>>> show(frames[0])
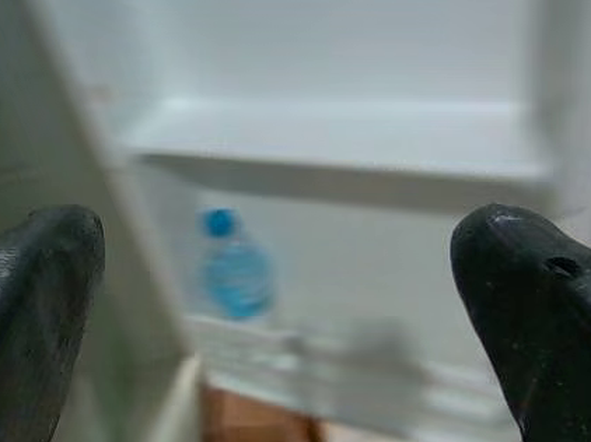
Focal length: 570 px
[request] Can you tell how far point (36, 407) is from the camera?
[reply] 73 mm
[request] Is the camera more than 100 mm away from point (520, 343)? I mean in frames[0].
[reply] nope
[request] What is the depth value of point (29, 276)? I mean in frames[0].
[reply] 70 mm
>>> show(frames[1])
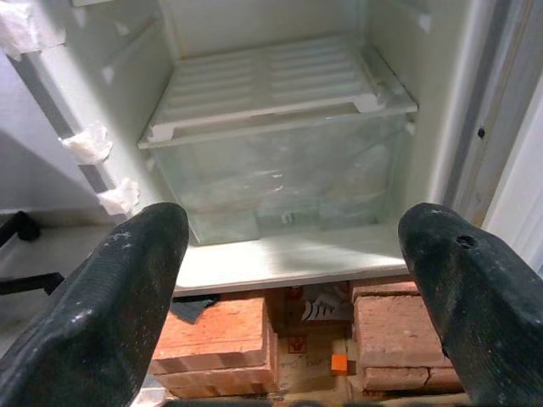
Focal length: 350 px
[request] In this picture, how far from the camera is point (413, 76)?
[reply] 446 mm
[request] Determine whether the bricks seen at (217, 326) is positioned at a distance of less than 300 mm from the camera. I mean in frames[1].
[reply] nope
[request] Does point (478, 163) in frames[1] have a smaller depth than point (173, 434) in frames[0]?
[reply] yep
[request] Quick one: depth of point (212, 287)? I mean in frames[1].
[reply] 574 mm
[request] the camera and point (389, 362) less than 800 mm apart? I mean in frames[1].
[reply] yep
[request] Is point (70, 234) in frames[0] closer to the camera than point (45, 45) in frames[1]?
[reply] yep
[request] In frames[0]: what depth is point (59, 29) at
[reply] 464 mm
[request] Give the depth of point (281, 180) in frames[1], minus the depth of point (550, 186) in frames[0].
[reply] 157 mm
